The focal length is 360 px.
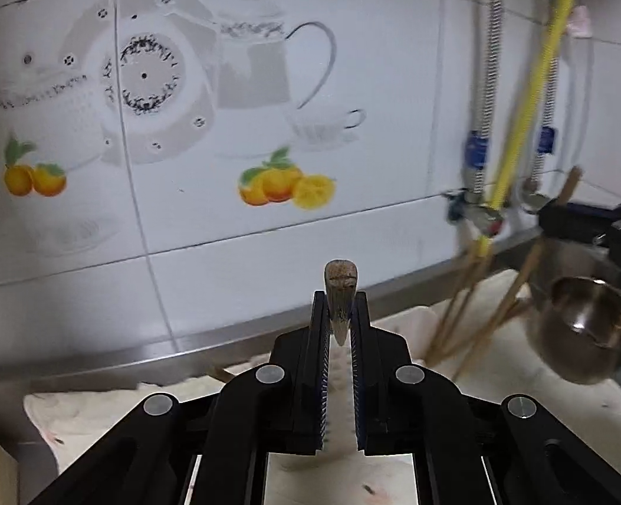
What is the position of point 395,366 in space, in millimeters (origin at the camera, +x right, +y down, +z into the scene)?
(21, 29, 86)

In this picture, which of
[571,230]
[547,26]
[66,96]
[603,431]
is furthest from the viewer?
[547,26]

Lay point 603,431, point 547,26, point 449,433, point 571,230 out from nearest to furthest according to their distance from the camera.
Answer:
point 449,433 → point 571,230 → point 603,431 → point 547,26

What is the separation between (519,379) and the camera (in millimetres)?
434

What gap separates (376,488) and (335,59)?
44.2 centimetres

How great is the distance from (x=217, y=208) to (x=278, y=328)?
0.507ft

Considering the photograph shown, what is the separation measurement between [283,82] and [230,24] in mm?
73

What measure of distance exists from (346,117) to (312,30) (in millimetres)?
93

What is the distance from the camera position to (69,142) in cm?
24.8

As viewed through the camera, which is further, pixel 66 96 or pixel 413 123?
pixel 413 123

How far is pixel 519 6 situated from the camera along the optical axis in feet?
1.127

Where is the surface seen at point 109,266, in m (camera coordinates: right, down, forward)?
(-0.196, 0.018, 0.316)

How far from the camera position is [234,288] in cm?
38.7

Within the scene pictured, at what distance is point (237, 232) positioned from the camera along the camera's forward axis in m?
0.356

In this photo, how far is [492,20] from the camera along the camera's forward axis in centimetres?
29.4

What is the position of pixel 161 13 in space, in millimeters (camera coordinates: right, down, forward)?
(-126, -186, 228)

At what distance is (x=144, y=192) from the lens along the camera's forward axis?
29.8cm

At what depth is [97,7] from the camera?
20.2cm

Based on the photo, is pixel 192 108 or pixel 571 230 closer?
pixel 571 230

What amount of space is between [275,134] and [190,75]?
0.097m

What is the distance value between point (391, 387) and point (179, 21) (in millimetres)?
296

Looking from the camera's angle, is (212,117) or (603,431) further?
(603,431)

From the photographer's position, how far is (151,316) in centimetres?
36.2
